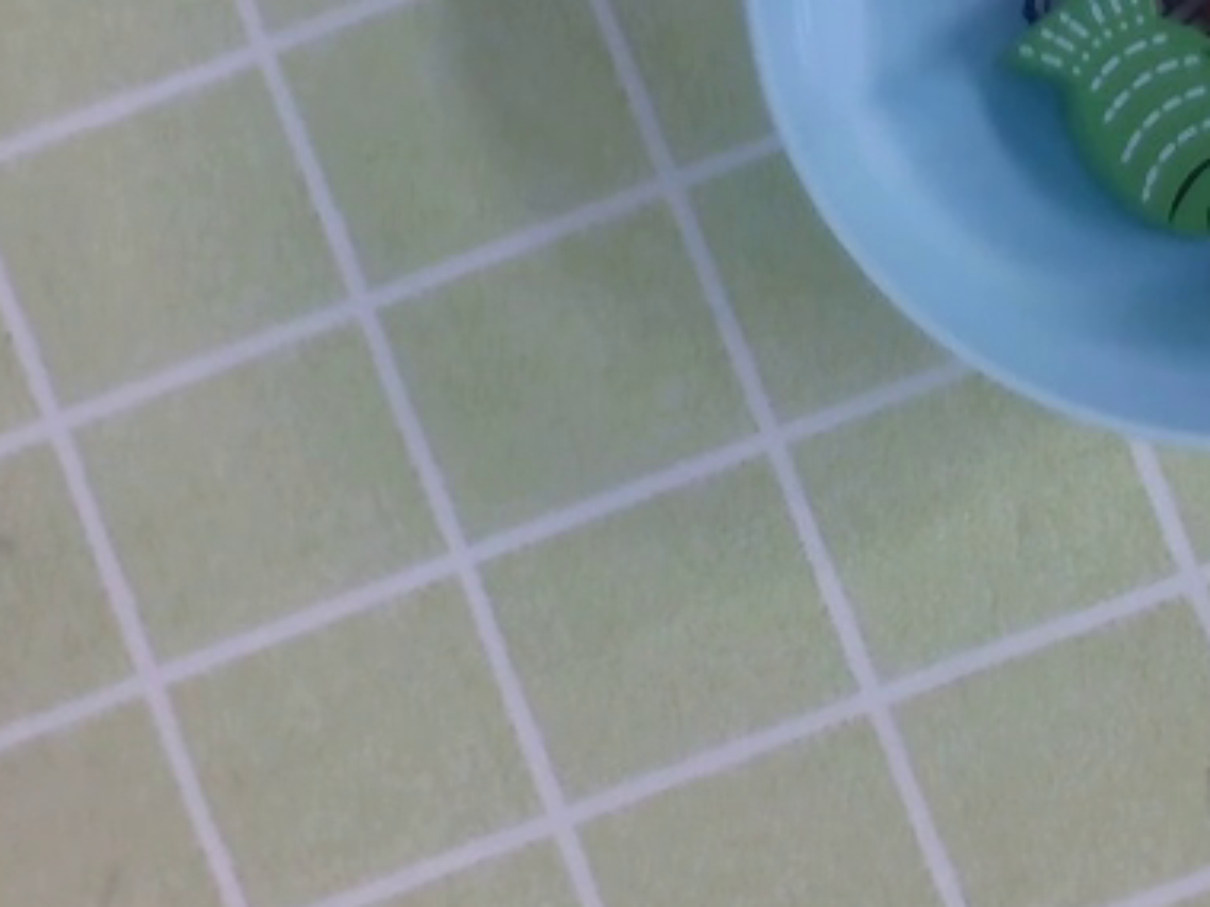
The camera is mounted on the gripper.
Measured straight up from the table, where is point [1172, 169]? 0.6 inches
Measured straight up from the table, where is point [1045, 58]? 0.6 inches
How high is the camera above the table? 10.7 inches
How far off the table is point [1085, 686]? 0.0 inches
